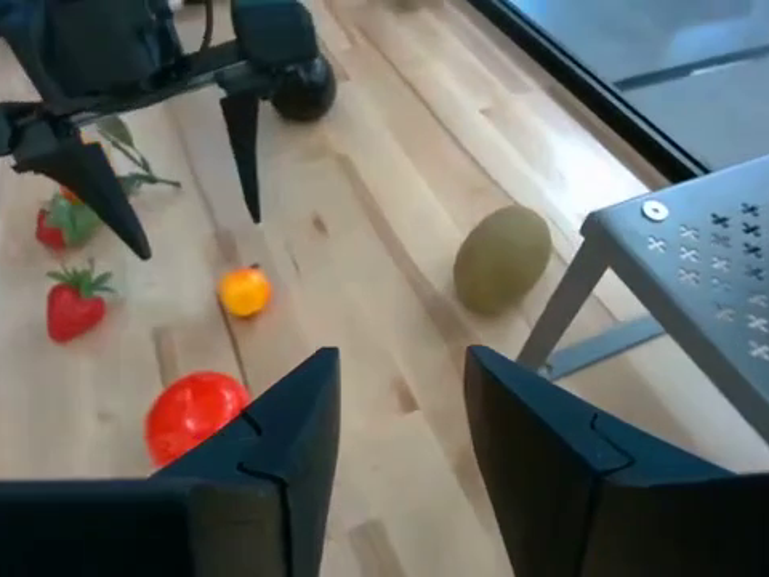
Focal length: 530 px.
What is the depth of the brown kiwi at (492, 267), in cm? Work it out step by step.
Physical size: about 7.1 cm
Opposite edges: (460, 300), (542, 218)
Size in the image = sqrt((542 - 460)^2 + (300 - 218)^2) = 116 px
Distance = focal length * physical size / size in the image = 530 * 7.1 / 116 = 32.4 cm
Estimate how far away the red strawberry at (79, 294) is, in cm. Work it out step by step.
Physical size: about 3.8 cm
Opposite edges: (79, 270), (79, 334)
Size in the image = 334 - 270 = 64 px
Distance = focal length * physical size / size in the image = 530 * 3.8 / 64 = 31.5 cm
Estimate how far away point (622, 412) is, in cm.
29.7
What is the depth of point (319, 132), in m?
0.441
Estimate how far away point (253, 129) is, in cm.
27.6
